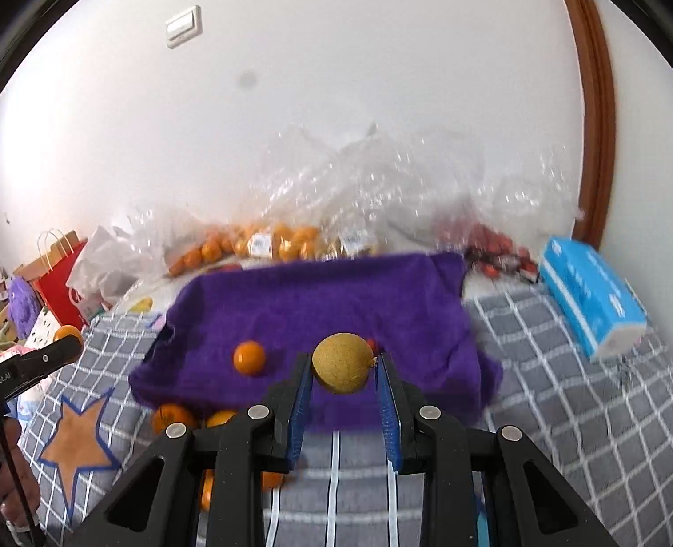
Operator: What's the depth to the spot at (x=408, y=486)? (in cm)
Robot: 14.3 cm.
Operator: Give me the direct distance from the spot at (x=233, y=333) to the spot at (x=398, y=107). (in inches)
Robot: 16.8 in.
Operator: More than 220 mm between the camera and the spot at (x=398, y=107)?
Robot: Yes.
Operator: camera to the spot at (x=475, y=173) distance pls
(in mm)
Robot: 419 mm.
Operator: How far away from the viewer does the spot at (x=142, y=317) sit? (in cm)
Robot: 36.2 cm.
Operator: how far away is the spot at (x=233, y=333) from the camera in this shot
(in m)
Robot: 0.304 m.
